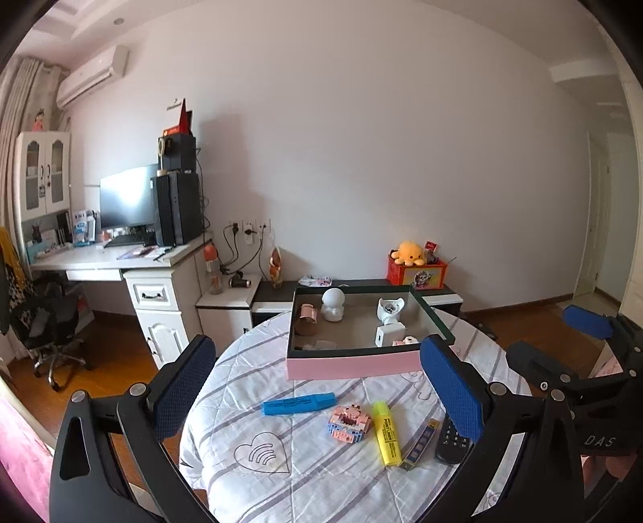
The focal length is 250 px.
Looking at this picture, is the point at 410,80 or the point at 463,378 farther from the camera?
the point at 410,80

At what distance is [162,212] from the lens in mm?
1042

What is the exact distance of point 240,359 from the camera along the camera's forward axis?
0.40 meters

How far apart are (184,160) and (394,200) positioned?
4.012ft

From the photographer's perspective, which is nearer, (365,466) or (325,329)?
(365,466)

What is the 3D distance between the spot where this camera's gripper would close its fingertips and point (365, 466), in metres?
0.22

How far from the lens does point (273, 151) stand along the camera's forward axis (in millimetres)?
1309

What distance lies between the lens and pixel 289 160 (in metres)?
1.33

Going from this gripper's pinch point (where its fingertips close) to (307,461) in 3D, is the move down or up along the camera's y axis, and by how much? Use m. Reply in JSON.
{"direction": "down", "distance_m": 0.194}

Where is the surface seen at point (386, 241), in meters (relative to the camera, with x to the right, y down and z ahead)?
(0.445, -0.142, 1.501)

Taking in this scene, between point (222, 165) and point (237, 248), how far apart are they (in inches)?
20.25

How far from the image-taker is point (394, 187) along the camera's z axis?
140.2cm

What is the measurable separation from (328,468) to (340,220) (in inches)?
52.73

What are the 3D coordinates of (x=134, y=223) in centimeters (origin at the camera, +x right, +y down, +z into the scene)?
(-112.1, -25.8, 122.4)

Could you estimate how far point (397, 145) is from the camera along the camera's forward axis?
1.33 meters

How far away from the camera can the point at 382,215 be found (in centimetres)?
145.0

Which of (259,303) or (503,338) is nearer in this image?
(259,303)

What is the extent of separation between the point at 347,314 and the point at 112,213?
1606 mm

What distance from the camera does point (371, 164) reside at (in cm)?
135.6

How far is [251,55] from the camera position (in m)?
1.10

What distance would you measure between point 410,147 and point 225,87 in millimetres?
1214

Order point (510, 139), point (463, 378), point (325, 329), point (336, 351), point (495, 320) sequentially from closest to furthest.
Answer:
point (463, 378) → point (336, 351) → point (325, 329) → point (510, 139) → point (495, 320)

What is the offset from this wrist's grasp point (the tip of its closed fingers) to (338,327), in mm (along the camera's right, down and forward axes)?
(49, 95, 370)

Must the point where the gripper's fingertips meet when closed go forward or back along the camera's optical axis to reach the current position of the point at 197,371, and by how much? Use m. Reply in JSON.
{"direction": "back", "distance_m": 0.044}

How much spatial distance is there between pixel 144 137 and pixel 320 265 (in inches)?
59.33

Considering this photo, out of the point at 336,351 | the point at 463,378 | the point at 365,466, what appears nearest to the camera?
the point at 463,378

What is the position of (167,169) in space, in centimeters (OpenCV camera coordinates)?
(-75.7, -48.6, 103.6)
